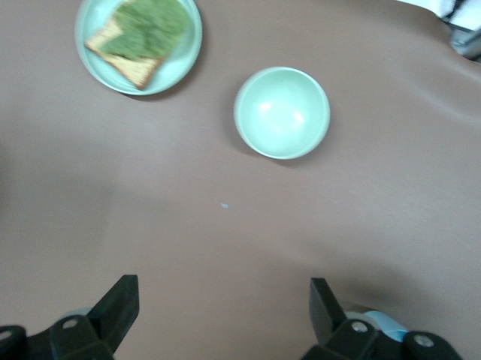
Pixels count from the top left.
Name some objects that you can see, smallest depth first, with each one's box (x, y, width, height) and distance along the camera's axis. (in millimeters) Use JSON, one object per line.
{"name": "green lettuce", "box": [100, 0, 89, 60], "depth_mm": 456}
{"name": "bread slice", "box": [85, 17, 80, 73], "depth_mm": 464}
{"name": "light green bowl", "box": [234, 67, 96, 92], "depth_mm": 466}
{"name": "light green plate", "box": [75, 0, 127, 95], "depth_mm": 474}

